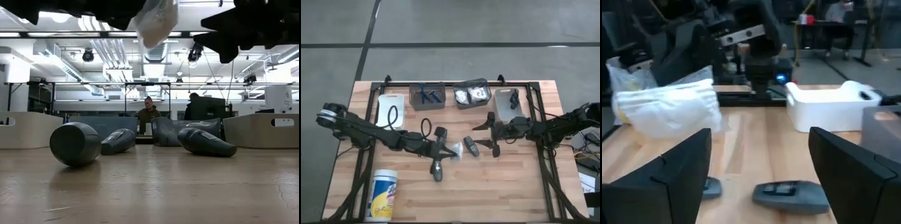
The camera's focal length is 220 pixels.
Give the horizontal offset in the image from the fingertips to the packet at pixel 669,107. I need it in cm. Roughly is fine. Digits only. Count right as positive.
-7

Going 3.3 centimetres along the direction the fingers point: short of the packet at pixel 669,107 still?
Yep.

